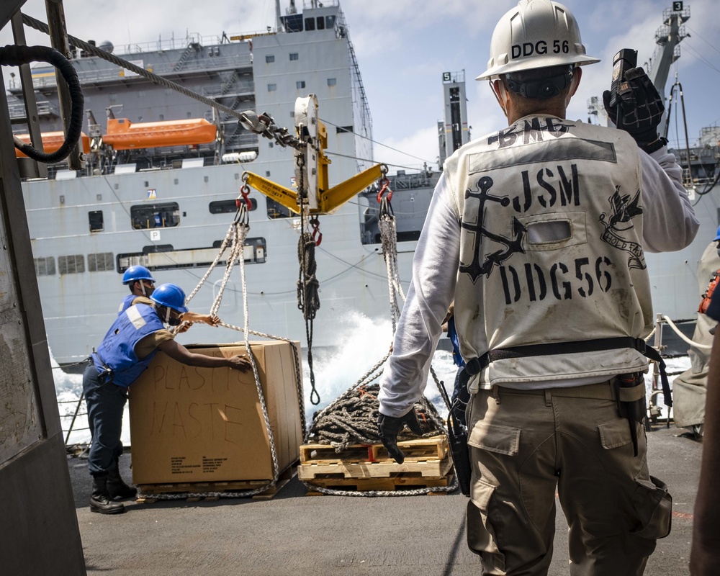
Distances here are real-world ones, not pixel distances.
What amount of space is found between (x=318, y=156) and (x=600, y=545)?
14.5 feet

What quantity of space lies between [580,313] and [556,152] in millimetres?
470

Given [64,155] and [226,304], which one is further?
[226,304]

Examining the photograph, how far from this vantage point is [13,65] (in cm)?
205

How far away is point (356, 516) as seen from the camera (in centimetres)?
414

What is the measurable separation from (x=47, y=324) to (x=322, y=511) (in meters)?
18.8

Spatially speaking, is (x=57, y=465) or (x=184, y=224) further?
(x=184, y=224)

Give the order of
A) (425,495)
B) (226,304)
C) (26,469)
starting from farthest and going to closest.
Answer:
(226,304) → (425,495) → (26,469)

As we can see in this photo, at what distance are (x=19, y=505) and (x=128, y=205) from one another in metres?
19.7

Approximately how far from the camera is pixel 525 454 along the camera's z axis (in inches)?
67.4

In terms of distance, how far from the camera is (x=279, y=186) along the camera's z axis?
5875 mm

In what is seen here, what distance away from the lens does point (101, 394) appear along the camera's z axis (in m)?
4.88

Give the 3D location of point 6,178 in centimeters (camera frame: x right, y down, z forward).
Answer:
(-108, -34, 191)

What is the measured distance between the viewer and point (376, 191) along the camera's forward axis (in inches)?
818

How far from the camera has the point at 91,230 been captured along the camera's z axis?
20.3 m

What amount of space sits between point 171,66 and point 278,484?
66.0 feet

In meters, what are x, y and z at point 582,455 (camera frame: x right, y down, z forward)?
(0.61, 0.46, 1.71)

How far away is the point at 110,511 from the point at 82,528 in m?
0.38

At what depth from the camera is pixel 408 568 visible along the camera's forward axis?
3164 millimetres

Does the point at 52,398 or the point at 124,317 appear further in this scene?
the point at 124,317

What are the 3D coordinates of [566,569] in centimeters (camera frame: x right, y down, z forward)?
(100, 136, 302)

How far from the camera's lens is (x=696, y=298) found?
1953 centimetres

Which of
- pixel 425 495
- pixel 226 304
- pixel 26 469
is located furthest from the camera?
pixel 226 304
